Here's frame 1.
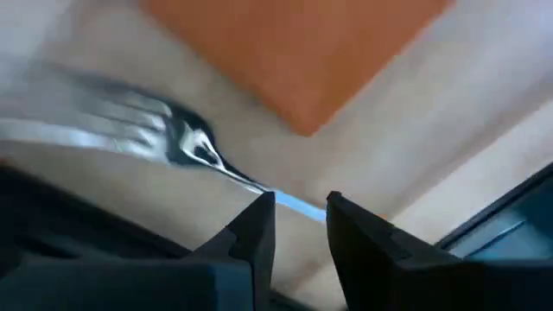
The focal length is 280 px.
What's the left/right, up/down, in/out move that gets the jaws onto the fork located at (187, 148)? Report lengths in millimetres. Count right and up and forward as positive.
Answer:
[-49, 19, 15]
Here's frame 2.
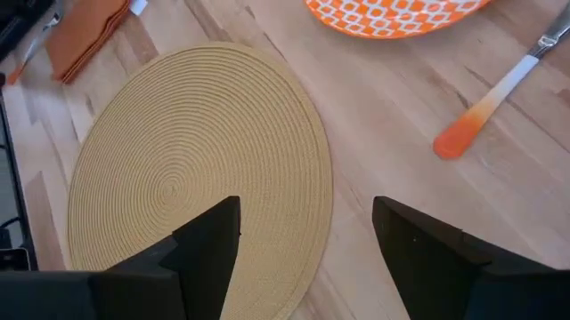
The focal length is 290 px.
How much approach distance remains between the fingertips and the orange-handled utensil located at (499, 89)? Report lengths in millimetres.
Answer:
136
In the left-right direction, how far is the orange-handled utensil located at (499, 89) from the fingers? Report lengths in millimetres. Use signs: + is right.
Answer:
159
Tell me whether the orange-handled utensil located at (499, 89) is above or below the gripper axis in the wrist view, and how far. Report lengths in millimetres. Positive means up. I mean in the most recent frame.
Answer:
29
